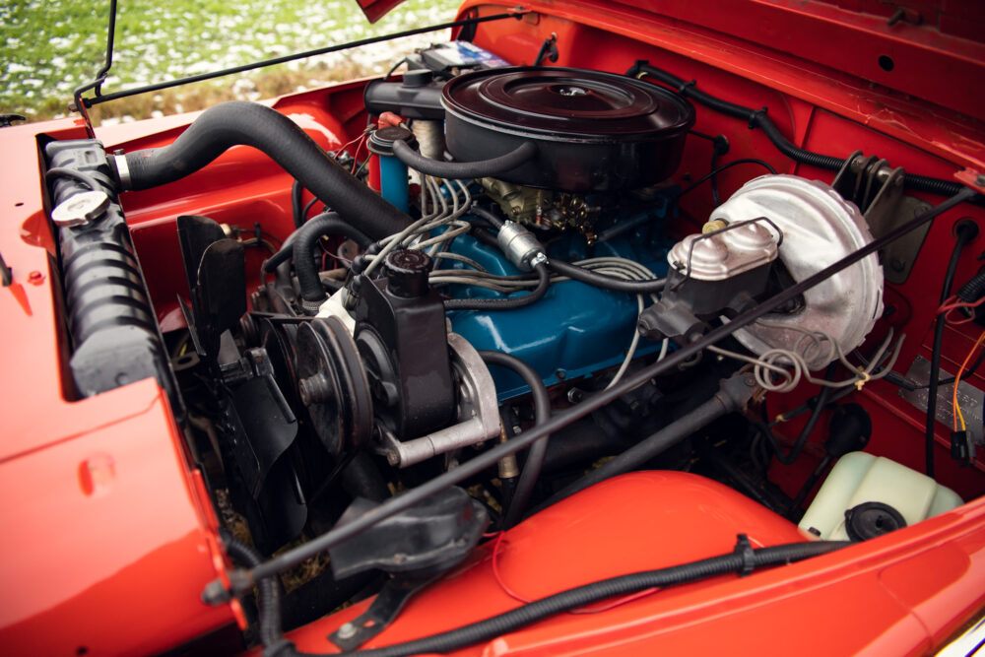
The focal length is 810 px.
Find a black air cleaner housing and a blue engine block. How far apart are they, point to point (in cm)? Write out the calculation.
Black air cleaner housing: pixel (567, 127), depth ≈ 103.9 cm
Blue engine block: pixel (564, 307), depth ≈ 112.8 cm
Offset in the image plane ≈ 23.0 cm
Depth offset = 112.8 - 103.9 = 8.9 cm
Distance = √(offset in the image plane² + depth offset²) = √(23.0² + 8.9²) = 24.7 cm
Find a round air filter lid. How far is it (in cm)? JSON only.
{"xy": [566, 103], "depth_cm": 114.8}
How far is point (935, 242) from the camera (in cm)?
100.4
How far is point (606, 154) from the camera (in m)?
1.033
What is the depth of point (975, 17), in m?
0.925
